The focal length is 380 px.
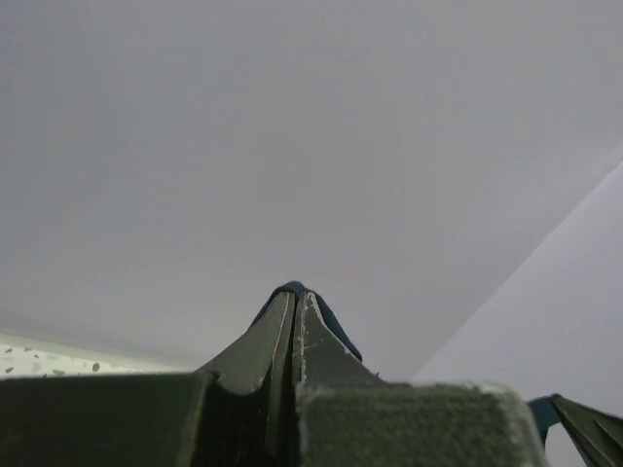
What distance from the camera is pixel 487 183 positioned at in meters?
0.73

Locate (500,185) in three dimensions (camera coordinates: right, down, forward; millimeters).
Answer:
(359, -101, 740)

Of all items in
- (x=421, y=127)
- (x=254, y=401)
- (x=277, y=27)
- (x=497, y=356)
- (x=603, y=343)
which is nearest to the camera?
(x=254, y=401)

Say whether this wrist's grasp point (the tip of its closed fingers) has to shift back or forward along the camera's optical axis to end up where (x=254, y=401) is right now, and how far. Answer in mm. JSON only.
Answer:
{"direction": "back", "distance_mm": 99}

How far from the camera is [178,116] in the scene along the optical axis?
1.788 feet

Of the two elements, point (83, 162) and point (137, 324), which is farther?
point (137, 324)

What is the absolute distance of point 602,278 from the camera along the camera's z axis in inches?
28.61

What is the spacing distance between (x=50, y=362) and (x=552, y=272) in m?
1.01

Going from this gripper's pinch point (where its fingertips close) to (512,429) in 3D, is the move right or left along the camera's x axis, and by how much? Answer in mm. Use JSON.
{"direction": "right", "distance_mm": 24}

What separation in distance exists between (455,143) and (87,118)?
581 millimetres

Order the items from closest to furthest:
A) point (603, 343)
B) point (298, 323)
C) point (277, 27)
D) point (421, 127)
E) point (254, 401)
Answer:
point (254, 401)
point (298, 323)
point (277, 27)
point (421, 127)
point (603, 343)

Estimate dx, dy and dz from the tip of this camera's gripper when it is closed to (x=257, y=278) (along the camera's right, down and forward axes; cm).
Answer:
(-11.0, 5.8, 59.4)

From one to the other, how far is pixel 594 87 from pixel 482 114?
22.1 centimetres

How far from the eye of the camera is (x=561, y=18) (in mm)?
593

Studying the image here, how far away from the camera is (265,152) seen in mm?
602

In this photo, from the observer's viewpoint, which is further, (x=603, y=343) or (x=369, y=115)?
(x=603, y=343)

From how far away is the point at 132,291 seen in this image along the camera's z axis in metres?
0.70

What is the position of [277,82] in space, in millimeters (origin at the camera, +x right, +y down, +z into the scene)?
(-58, -223, 547)

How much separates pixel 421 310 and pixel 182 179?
23.89 inches

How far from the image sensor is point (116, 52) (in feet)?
1.59

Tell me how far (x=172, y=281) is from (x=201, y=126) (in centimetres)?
30.4

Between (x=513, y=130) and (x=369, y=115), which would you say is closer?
(x=369, y=115)

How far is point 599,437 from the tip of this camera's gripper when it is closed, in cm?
40.6

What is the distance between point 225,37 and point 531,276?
78.1cm

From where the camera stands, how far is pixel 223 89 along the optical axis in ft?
1.76

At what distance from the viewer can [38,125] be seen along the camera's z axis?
1.692 ft

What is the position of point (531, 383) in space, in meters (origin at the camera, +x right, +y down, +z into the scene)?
(0.439, 0.303, 0.774)
